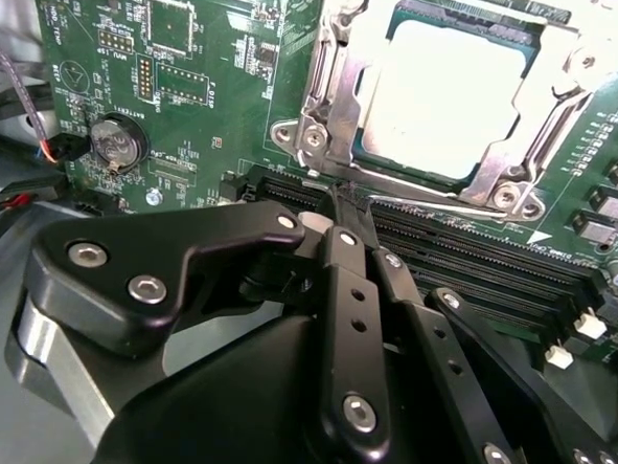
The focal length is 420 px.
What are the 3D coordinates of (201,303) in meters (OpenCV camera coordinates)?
(-0.026, 0.017, 0.100)

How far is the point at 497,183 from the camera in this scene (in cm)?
14.0

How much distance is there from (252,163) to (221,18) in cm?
5.2

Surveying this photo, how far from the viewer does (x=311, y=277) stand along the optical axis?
0.364 feet

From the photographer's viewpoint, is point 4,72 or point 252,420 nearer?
point 252,420

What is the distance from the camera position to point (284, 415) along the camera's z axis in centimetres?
6.5

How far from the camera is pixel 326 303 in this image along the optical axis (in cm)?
8.9

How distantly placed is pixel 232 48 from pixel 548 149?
0.109m

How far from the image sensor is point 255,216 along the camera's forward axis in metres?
0.108

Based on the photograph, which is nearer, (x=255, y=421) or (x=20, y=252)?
(x=255, y=421)

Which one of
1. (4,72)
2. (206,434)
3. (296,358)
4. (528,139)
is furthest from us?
(4,72)

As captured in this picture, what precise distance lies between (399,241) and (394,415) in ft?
0.314

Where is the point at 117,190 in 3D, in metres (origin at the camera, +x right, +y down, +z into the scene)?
(-0.087, -0.019, 0.188)

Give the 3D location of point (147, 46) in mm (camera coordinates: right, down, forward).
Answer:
(-57, -65, 146)

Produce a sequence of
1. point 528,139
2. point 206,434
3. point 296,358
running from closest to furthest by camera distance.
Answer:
point 206,434 → point 296,358 → point 528,139

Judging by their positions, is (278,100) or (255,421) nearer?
(255,421)

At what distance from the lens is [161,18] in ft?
0.457

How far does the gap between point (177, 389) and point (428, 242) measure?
122 millimetres

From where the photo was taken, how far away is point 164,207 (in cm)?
18.8

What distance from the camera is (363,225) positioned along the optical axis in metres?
0.137

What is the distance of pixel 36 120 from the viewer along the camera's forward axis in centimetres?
15.1

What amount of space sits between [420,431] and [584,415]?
0.134 meters

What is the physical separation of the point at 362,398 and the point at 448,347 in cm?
3.3
